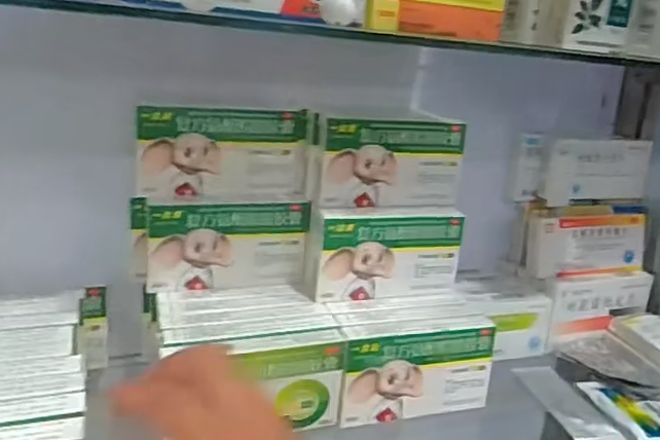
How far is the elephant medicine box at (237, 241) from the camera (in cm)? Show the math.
Edge pixels: (147, 248), (305, 245)
True size ≈ 13.3 cm
Apparent size = √((305 − 147)² + (248 − 245)²) = 158 px
Focal length ≈ 630 px
Depth = focal length × true size / apparent size = 630 × 13.3 / 158 = 53.0 cm
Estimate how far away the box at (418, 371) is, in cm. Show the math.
Edge pixels: (344, 377), (492, 365)
True size ≈ 12.1 cm
Apparent size = √((492 − 344)² + (377 − 365)²) = 148 px
Depth = focal length × true size / apparent size = 630 × 12.1 / 148 = 51.5 cm
